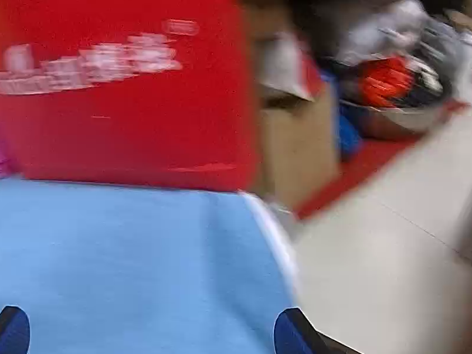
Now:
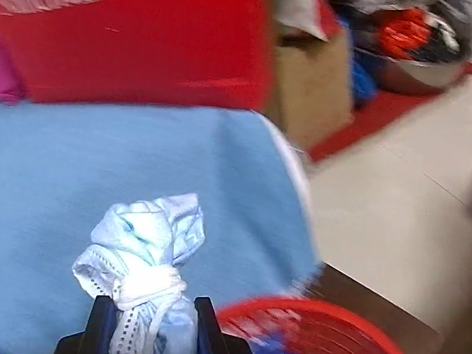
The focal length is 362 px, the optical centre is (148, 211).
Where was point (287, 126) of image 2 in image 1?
[274, 188]
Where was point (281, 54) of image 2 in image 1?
[267, 117]
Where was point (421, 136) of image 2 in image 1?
[406, 184]
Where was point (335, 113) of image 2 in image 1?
[321, 169]
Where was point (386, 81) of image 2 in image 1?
[370, 130]
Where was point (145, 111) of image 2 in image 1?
[134, 193]
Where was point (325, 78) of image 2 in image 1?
[310, 137]
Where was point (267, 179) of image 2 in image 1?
[253, 262]
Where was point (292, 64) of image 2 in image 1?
[278, 126]
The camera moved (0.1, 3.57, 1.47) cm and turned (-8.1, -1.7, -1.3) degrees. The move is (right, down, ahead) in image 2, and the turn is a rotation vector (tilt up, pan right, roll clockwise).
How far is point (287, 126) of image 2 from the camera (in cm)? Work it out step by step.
Match in image 1: (274, 188)
Lens distortion: too large to triangulate
Depth by eye ≈ 80.0 cm
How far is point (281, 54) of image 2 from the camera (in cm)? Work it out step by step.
Match in image 1: (267, 117)
Lens distortion: too large to triangulate
Depth by eye ≈ 68.6 cm
